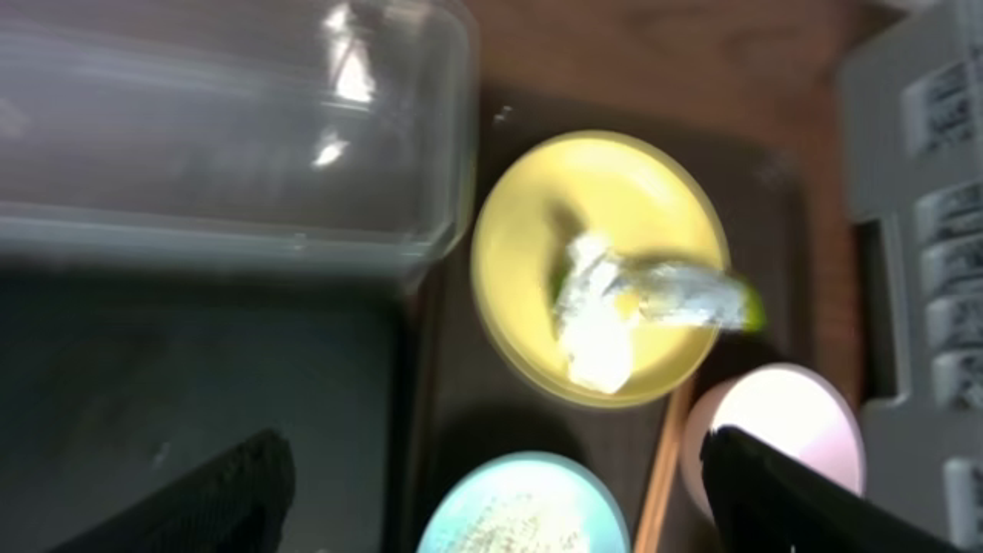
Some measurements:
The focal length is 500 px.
Question: Is the yellow plate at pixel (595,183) sitting left or right of the fingertips?
Answer: Right.

Question: The yellow plate is how far from the camera? [centimetres]
Answer: About 36.3 centimetres.

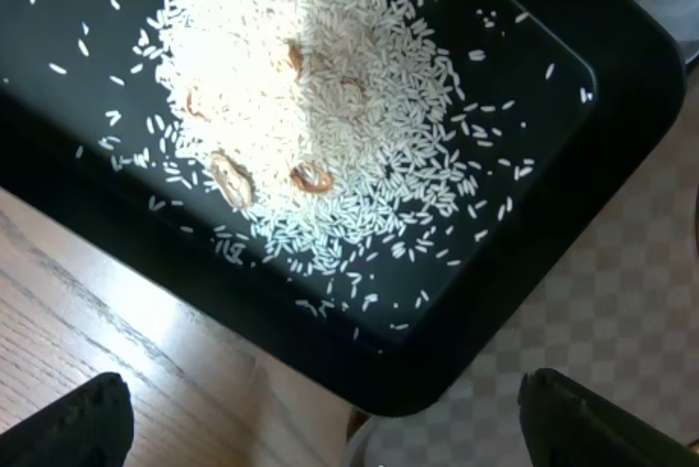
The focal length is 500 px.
Question: Is the black tray at pixel (587,32) sitting left or right of the fingertips?
Answer: Right.

Question: The black tray at pixel (587,32) is how far from the camera? [centimetres]
Answer: About 20.2 centimetres.

